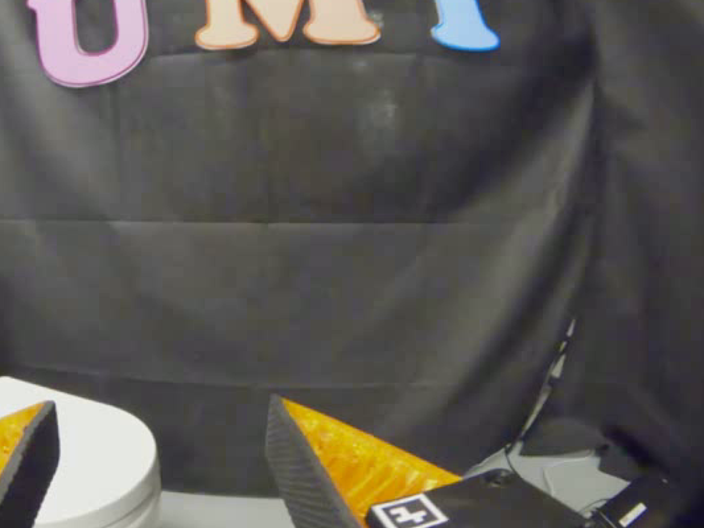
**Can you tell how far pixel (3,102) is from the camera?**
About 617 mm.

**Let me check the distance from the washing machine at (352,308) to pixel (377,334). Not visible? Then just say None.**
None

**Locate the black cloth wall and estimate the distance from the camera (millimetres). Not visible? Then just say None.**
(308,277), 801 mm

